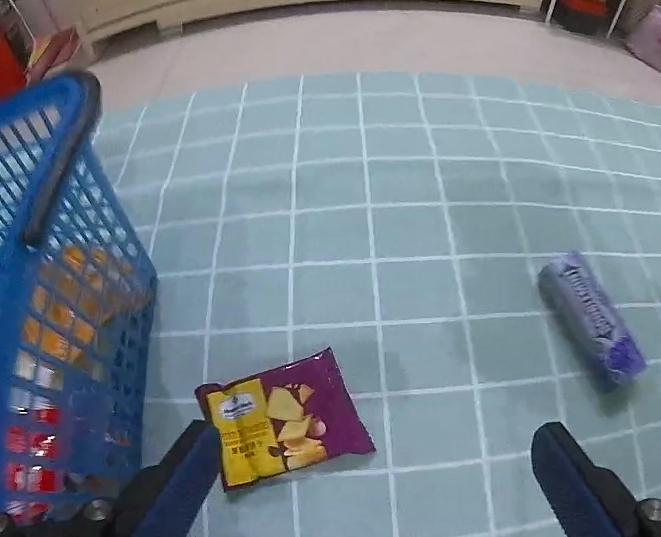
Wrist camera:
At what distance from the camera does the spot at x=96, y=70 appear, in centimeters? Depth: 119.1 cm.
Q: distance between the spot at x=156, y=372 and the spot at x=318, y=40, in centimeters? My estimate is 119.5 cm.
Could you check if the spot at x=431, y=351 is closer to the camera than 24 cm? yes
